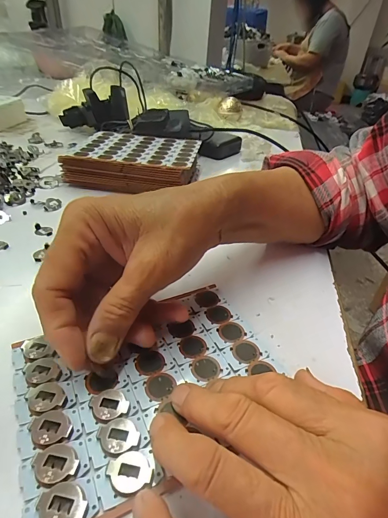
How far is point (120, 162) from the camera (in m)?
0.408
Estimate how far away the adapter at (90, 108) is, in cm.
58.7
